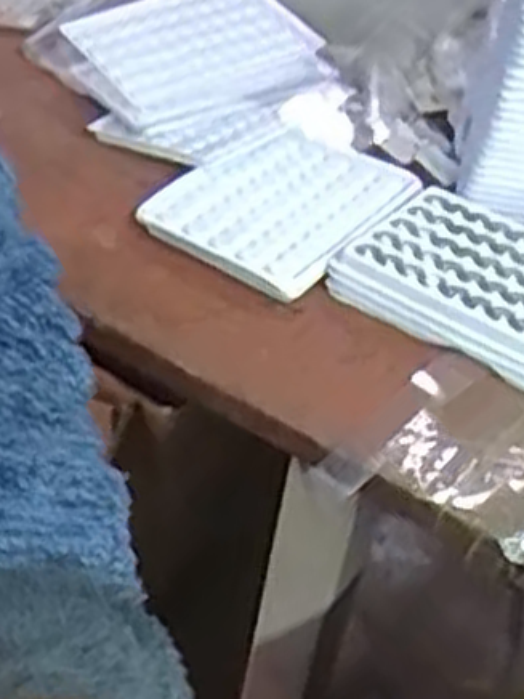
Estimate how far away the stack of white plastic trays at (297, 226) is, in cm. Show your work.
Opposite edges: (136, 219), (422, 186)
Real size ≈ 14.3 cm
Size in pixels = √((422 - 136)² + (219 - 186)²) = 288 px
Focal length ≈ 1160 px
Depth = focal length · real size / size in pixels = 1160 · 14.3 / 288 = 57.6 cm
